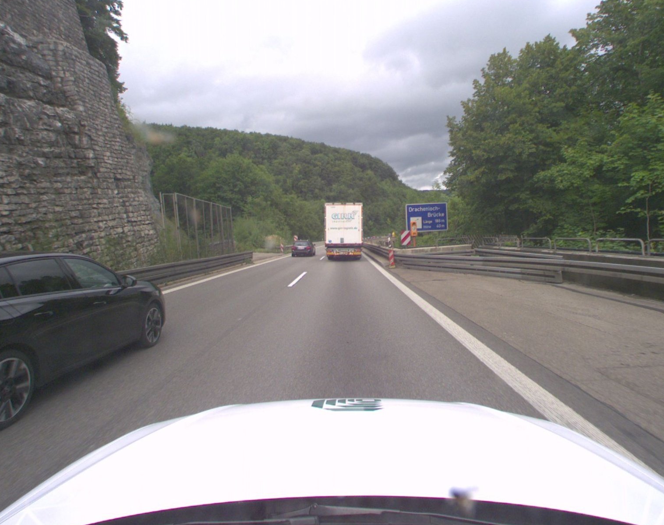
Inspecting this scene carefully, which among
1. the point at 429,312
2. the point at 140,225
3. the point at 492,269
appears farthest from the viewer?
the point at 140,225

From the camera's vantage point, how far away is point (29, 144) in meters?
11.8

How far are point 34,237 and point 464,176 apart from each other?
57.0 ft

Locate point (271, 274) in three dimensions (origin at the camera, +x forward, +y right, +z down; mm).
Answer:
(18422, -2551, 466)

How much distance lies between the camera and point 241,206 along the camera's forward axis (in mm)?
77227

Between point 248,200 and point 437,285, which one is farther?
point 248,200

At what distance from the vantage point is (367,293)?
1172 cm

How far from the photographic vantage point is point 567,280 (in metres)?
12.4

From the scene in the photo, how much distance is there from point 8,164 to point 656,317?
562 inches

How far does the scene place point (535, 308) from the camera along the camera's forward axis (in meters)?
8.54

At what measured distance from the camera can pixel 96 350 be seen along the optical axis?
493 centimetres

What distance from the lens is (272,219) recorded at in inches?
2844

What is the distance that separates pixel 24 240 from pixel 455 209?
107ft

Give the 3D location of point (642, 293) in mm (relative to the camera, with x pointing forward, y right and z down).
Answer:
(9222, 6833, 659)

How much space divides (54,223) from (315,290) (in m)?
6.92

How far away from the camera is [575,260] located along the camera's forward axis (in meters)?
11.2

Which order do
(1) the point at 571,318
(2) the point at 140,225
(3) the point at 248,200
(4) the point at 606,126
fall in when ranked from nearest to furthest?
(1) the point at 571,318, (2) the point at 140,225, (4) the point at 606,126, (3) the point at 248,200

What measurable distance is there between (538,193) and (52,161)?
70.7 ft

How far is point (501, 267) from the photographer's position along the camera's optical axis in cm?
1453

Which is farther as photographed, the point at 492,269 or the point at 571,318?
the point at 492,269

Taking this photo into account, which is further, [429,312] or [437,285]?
[437,285]

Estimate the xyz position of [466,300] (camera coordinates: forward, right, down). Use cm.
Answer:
(1003, 320, 87)

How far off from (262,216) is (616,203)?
208 ft
